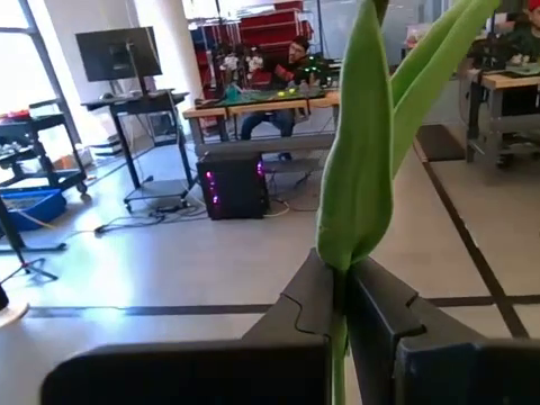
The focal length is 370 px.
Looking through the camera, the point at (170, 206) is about 3.42 metres away.
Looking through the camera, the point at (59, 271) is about 2.70 metres away.
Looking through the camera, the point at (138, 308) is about 2.14 metres away.
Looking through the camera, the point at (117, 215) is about 3.43 metres away.
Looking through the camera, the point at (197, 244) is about 2.73 metres away.
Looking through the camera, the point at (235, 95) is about 3.02 metres away.
